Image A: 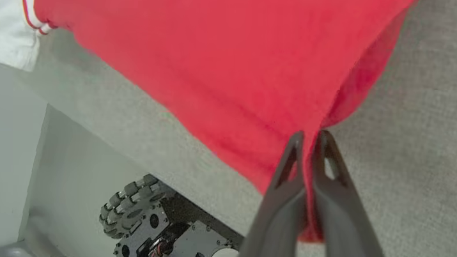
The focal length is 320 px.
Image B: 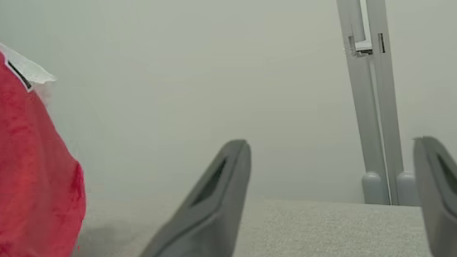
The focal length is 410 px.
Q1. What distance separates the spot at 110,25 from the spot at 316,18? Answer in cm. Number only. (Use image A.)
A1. 14.7

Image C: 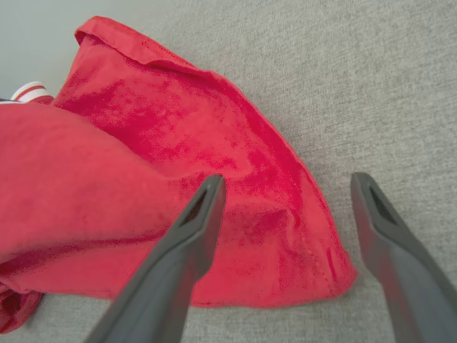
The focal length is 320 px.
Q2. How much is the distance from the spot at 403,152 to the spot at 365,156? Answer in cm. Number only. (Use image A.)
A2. 2.0

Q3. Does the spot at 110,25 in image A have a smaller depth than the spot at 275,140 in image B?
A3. yes

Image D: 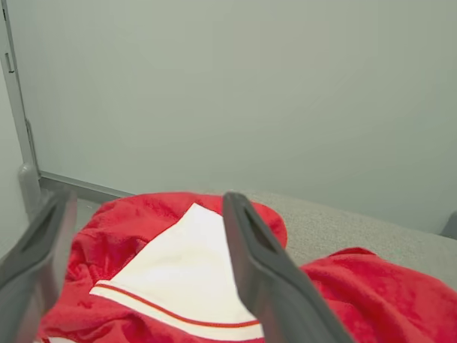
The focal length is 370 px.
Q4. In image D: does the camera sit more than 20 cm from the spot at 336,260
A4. yes

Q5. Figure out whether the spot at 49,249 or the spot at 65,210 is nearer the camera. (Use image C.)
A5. spot at 65,210

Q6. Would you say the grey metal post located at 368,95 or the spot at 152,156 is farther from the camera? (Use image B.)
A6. spot at 152,156

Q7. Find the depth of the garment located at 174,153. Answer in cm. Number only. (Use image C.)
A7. 17.1

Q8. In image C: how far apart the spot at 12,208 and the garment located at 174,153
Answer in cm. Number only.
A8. 7.7

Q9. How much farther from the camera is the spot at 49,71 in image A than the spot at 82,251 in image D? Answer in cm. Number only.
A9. 8.9

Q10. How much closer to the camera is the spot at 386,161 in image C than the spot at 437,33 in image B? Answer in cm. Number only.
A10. 48.2

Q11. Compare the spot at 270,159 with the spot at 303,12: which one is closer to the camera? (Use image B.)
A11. spot at 303,12

